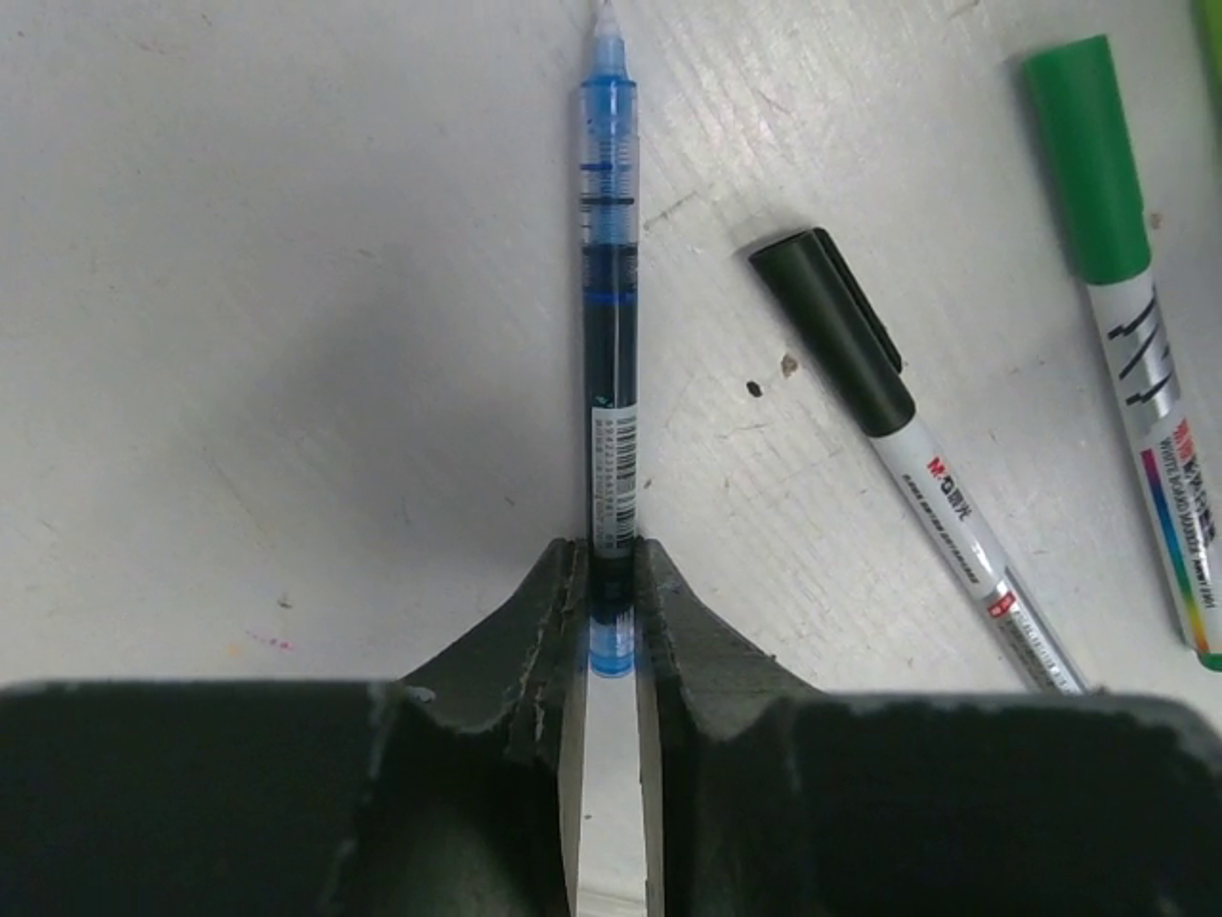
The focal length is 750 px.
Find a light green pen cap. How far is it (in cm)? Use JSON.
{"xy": [1072, 77], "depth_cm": 11.8}
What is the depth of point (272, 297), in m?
0.13
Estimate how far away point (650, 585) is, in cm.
11.6
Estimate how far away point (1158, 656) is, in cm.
17.4
